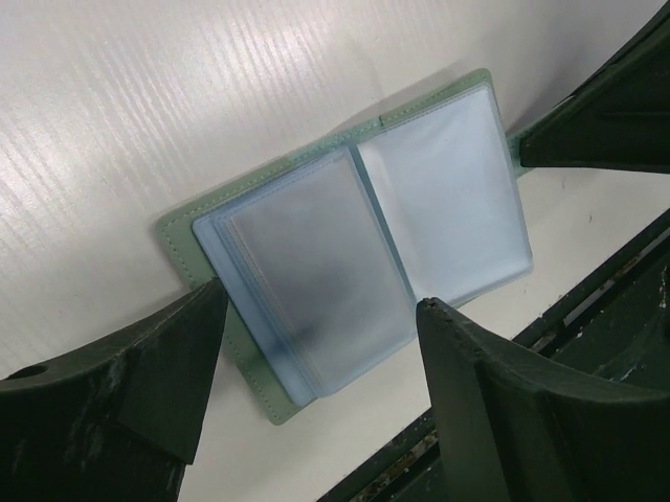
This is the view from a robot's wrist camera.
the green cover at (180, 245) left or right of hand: Left
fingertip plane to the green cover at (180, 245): 2.2 centimeters
